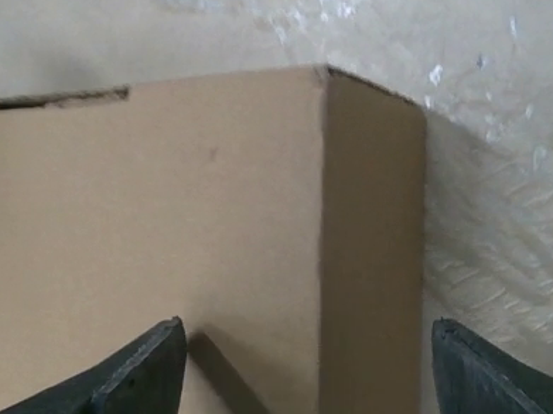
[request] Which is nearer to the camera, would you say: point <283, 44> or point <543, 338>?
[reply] point <543, 338>
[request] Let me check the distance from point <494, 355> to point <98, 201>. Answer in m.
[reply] 0.11 m
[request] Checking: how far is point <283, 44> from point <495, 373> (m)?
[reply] 0.15 m
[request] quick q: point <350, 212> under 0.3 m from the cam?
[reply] yes
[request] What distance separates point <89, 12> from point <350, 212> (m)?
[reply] 0.18 m
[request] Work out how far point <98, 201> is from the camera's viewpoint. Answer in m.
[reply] 0.17 m
